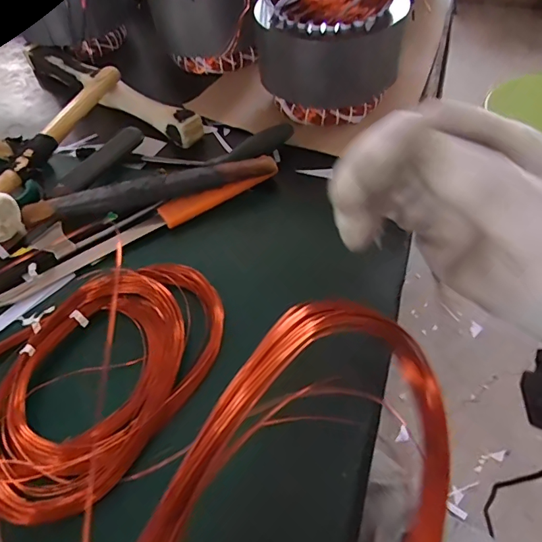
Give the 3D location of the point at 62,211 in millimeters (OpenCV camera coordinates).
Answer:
(-184, -53, 394)

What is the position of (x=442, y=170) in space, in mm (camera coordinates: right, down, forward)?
(64, -38, 168)

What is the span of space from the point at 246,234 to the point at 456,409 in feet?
2.886

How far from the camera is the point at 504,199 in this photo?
0.549 feet

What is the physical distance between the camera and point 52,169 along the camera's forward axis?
481 mm

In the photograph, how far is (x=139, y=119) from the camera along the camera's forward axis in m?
0.514

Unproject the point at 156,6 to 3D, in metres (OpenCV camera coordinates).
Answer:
(-0.144, -0.332, 0.546)

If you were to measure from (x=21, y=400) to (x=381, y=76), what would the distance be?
0.446 meters

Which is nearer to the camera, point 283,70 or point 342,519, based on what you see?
point 342,519

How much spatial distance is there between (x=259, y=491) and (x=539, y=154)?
230 millimetres

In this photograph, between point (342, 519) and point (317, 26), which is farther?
point (317, 26)

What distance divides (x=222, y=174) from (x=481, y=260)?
257 millimetres

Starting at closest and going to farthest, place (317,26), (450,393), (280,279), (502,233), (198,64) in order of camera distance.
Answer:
(502,233), (280,279), (317,26), (198,64), (450,393)

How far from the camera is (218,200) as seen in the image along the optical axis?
408mm

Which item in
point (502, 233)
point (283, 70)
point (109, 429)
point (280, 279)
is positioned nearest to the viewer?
point (502, 233)

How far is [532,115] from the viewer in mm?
1064

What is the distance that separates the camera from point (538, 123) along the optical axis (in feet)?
3.574

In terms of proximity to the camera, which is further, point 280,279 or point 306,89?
point 306,89

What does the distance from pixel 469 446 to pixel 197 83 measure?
943 millimetres

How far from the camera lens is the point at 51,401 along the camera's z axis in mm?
314

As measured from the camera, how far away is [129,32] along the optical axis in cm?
69.0

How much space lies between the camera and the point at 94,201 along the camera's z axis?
1.296 feet

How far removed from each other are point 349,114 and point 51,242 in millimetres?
325
